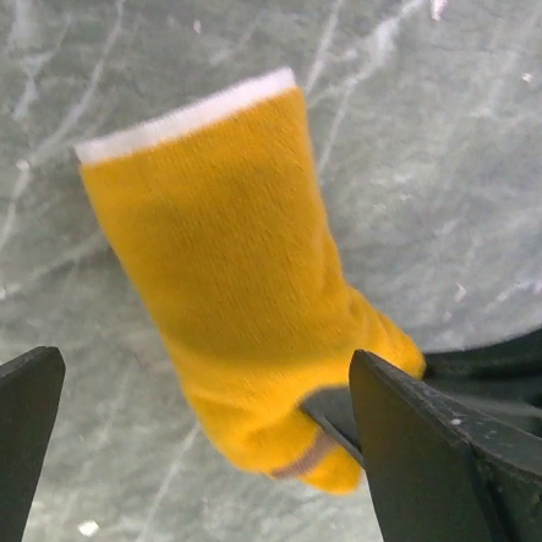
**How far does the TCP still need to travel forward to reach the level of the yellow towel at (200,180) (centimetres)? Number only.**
3.7

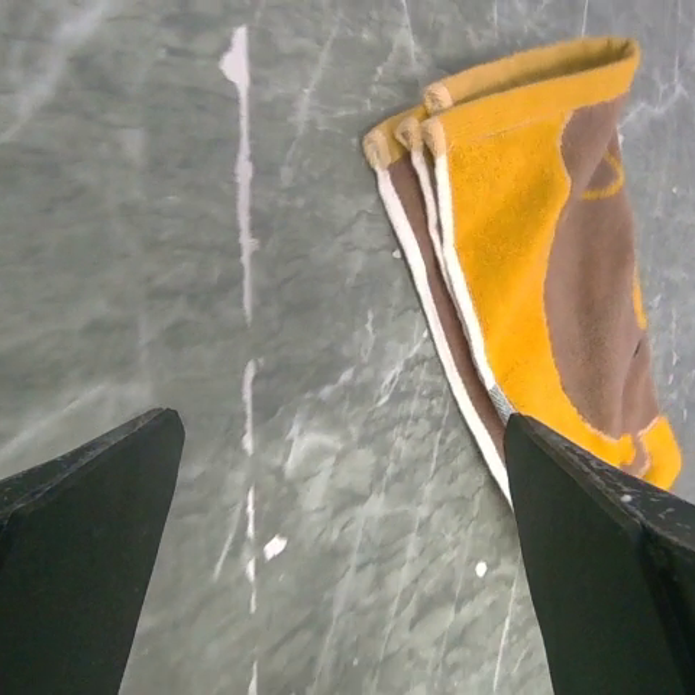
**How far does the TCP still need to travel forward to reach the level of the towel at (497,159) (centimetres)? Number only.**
13.8

